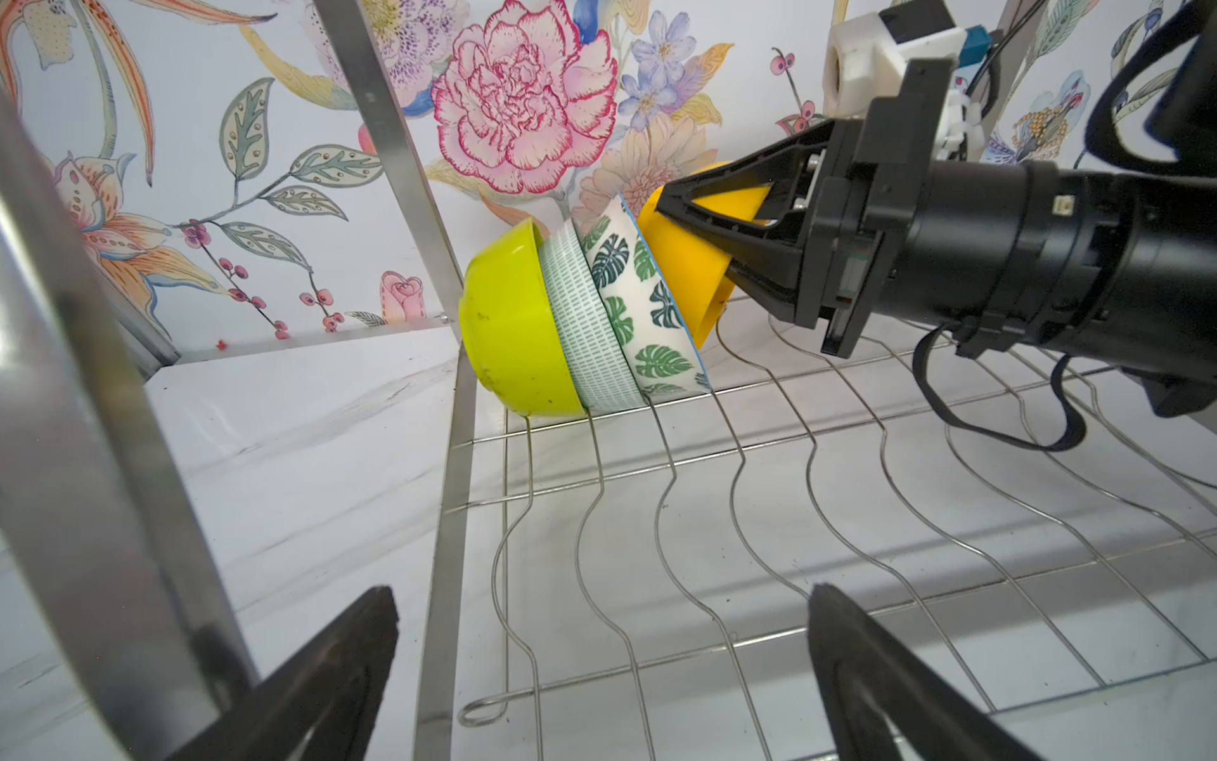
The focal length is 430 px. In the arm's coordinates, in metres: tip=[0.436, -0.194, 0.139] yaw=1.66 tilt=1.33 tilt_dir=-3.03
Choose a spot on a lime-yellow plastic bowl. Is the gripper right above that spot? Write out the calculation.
Lime-yellow plastic bowl: pixel (514, 330)
Where the gripper would land: (634, 754)
Offset right in the picture ≈ -0.042 m
Offset up in the picture ≈ 0.131 m
Picture right, in the arm's axes = (cos(yaw), sin(yaw)) = (cos(1.66), sin(1.66)) = (-0.089, 0.996)
Picture up, in the arm's axes = (-sin(yaw), cos(yaw)) = (-0.996, -0.089)
Move = offset right * picture right + offset up * picture up = -0.042 * (-0.089, 0.996) + 0.131 * (-0.996, -0.089) = (-0.127, -0.053) m
Goal = tip + move = (0.436, -0.194) + (-0.127, -0.053) = (0.309, -0.247) m
Distance to move = sqrt((-0.127)^2 + (-0.053)^2) = 0.138 m
Lined up (within 0.02 m)? 0.138 >= 0.02, so no
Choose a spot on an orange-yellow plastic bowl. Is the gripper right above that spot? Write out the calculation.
Orange-yellow plastic bowl: pixel (679, 264)
Where the gripper would land: (634, 754)
Offset right in the picture ≈ 0.041 m
Offset up in the picture ≈ 0.160 m
Picture right, in the arm's axes = (cos(yaw), sin(yaw)) = (cos(1.66), sin(1.66)) = (-0.089, 0.996)
Picture up, in the arm's axes = (-sin(yaw), cos(yaw)) = (-0.996, -0.089)
Move = offset right * picture right + offset up * picture up = 0.041 * (-0.089, 0.996) + 0.160 * (-0.996, -0.089) = (-0.163, 0.027) m
Goal = tip + move = (0.436, -0.194) + (-0.163, 0.027) = (0.273, -0.167) m
Distance to move = sqrt((-0.163)^2 + 0.027^2) = 0.165 m
Lined up (within 0.02 m)? 0.165 >= 0.02, so no
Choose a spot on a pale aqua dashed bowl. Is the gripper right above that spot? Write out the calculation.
Pale aqua dashed bowl: pixel (587, 316)
Where the gripper would land: (634, 754)
Offset right in the picture ≈ -0.006 m
Offset up in the picture ≈ 0.134 m
Picture right, in the arm's axes = (cos(yaw), sin(yaw)) = (cos(1.66), sin(1.66)) = (-0.089, 0.996)
Picture up, in the arm's axes = (-sin(yaw), cos(yaw)) = (-0.996, -0.089)
Move = offset right * picture right + offset up * picture up = -0.006 * (-0.089, 0.996) + 0.134 * (-0.996, -0.089) = (-0.133, -0.018) m
Goal = tip + move = (0.436, -0.194) + (-0.133, -0.018) = (0.303, -0.212) m
Distance to move = sqrt((-0.133)^2 + (-0.018)^2) = 0.134 m
Lined up (within 0.02 m)? 0.134 >= 0.02, so no
